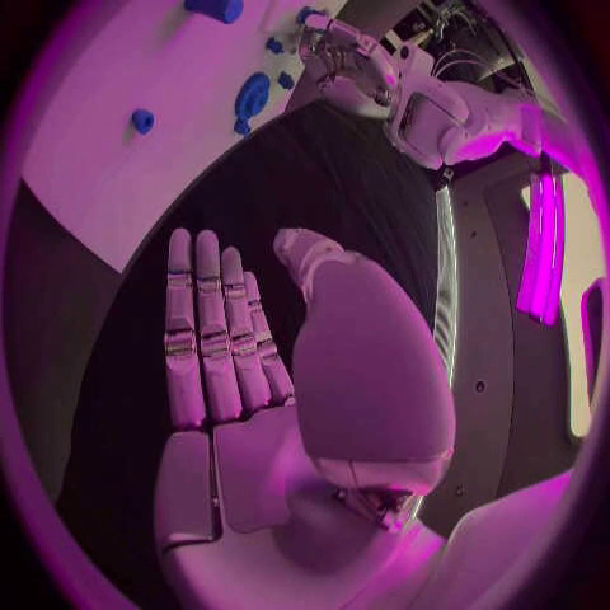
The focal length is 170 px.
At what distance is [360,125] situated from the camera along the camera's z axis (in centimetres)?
106.8

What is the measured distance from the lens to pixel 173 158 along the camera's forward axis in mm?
129

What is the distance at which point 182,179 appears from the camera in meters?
0.17

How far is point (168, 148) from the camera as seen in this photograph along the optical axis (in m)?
0.11

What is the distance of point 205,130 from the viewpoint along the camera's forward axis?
0.475ft

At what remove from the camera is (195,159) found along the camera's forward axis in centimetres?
16.7

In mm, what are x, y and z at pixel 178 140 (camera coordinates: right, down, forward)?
(-127, -136, 118)

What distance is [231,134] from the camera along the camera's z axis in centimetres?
20.0

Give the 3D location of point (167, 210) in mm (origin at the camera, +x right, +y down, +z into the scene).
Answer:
(-184, -104, 179)

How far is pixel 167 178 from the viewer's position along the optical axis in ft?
0.46

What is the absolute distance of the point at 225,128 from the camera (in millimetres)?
178
